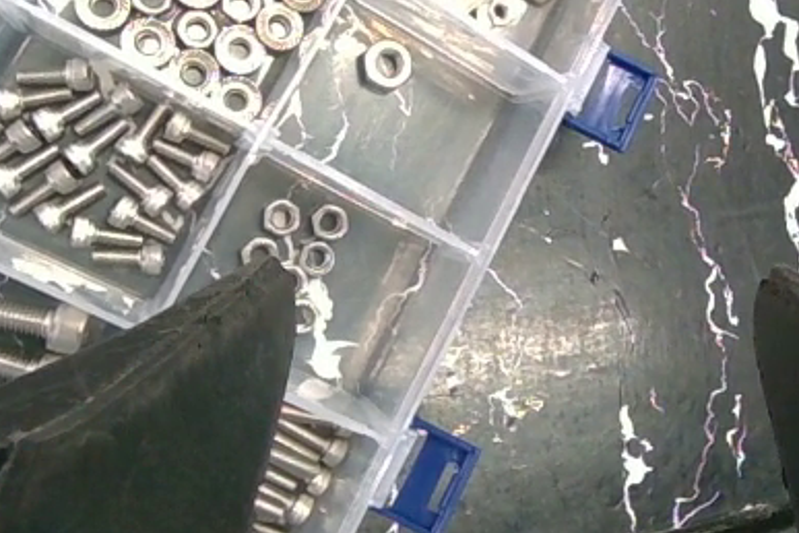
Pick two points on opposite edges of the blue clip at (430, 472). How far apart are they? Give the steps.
Real size ~ 2.7 cm
Edge pixels: (407, 526), (449, 432)
Size in pixels = sqrt((449 - 407)**2 + (526 - 432)**2) = 103 px
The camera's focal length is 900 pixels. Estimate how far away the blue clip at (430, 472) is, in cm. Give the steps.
Distance = focal length * real size / size in pixels = 900 * 2.7 / 103 = 23.6 cm
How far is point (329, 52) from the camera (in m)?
0.254
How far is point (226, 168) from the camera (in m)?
0.242
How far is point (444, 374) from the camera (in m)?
0.268
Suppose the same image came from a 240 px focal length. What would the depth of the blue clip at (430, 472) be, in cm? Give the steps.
Distance = focal length * real size / size in pixels = 240 * 2.7 / 103 = 6.3 cm
